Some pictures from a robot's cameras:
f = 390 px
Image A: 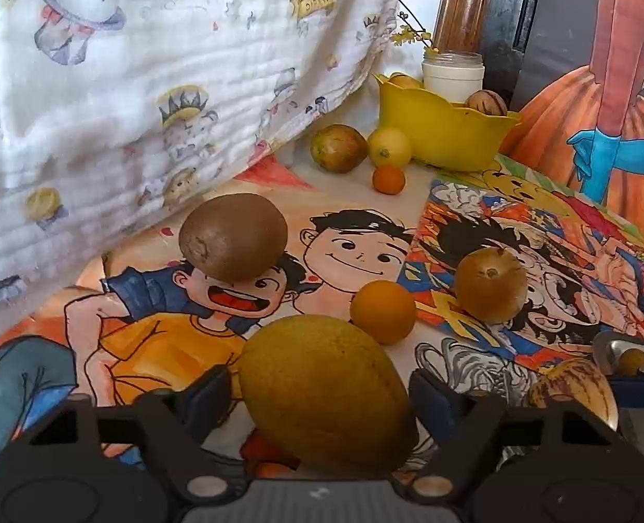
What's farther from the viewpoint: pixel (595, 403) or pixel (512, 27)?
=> pixel (512, 27)
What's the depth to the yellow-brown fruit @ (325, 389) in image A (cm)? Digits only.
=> 11.1
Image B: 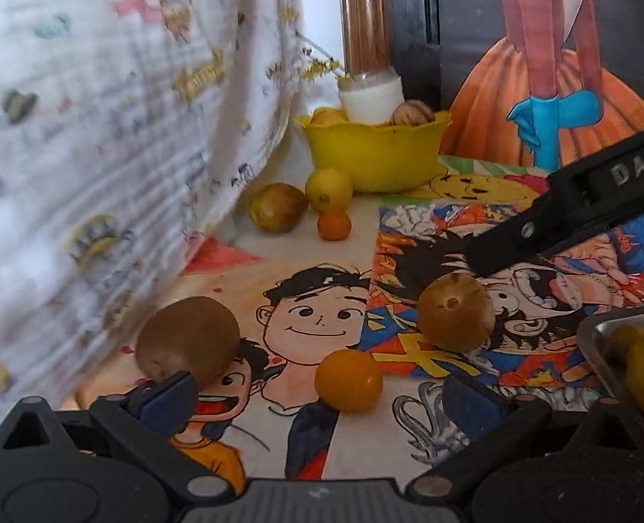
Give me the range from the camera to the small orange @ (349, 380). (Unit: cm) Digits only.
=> 18.2
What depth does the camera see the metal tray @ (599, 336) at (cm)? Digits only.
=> 20.9
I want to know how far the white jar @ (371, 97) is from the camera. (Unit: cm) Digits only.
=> 43.5
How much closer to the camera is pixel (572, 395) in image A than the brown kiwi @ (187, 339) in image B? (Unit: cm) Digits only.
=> 6.3
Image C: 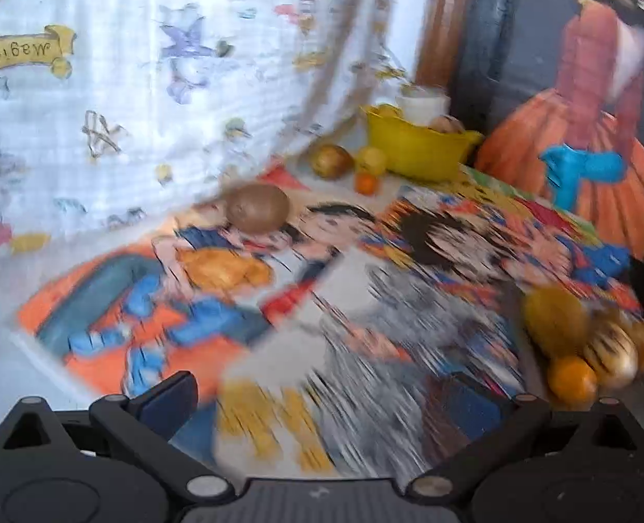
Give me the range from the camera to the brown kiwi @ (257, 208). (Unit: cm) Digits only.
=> 34.5
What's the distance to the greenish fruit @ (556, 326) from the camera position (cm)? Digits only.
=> 25.7
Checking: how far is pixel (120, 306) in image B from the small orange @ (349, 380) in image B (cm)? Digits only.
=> 12.5
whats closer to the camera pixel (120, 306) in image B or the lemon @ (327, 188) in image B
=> pixel (120, 306) in image B
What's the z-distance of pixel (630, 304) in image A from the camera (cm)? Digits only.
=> 29.6
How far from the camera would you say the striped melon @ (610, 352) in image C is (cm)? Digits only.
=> 22.9
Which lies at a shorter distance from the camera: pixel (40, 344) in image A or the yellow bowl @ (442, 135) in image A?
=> pixel (40, 344) in image A
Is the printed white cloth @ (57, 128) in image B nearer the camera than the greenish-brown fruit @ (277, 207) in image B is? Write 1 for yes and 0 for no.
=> 1
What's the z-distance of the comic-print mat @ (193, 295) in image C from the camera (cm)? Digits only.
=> 26.1
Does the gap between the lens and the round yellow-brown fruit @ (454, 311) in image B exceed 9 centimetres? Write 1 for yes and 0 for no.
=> 1
